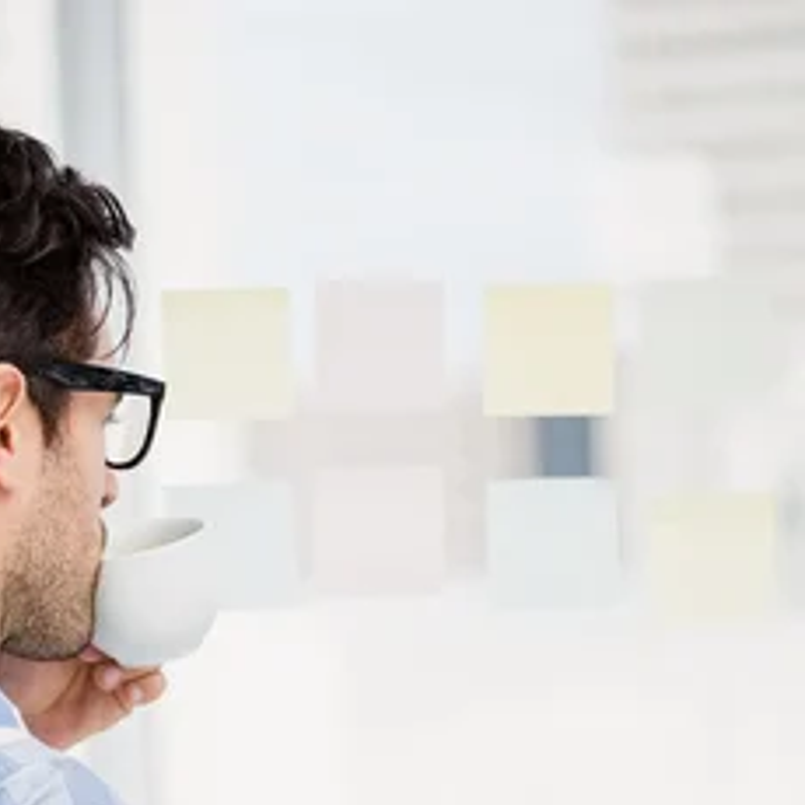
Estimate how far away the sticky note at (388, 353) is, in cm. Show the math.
Edge pixels: (380, 281), (380, 411)
Actual size ≈ 13.7 cm
Size in pixels = 411 - 281 = 130 px
Focal length ≈ 5000 px
Distance = focal length × actual size / size in pixels = 5000 × 13.7 / 130 = 526.9 cm
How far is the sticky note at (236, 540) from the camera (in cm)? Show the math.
Edge pixels: (161, 505), (294, 505)
Actual size ≈ 13.6 cm
Size in pixels = 294 - 161 = 133 px
Distance = focal length × actual size / size in pixels = 5000 × 13.6 / 133 = 511.3 cm
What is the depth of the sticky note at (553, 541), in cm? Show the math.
Edge pixels: (485, 541), (621, 541)
Actual size ≈ 13.6 cm
Size in pixels = 621 - 485 = 136 px
Distance = focal length × actual size / size in pixels = 5000 × 13.6 / 136 = 500.0 cm
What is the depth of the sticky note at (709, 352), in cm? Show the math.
Edge pixels: (635, 343), (785, 343)
Actual size ≈ 15.9 cm
Size in pixels = 785 - 635 = 150 px
Distance = focal length × actual size / size in pixels = 5000 × 15.9 / 150 = 530.0 cm
